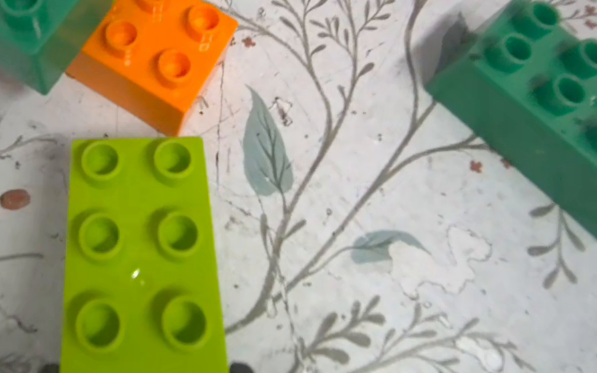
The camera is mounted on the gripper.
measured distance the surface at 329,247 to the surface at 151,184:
2 inches
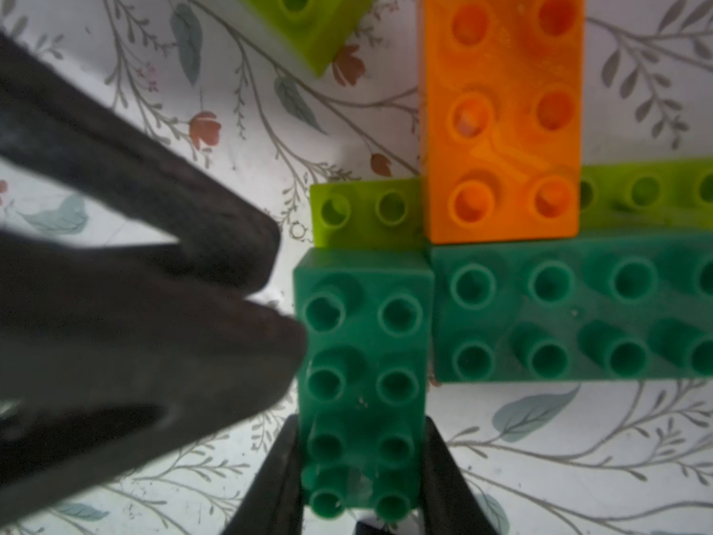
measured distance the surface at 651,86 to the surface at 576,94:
2 inches
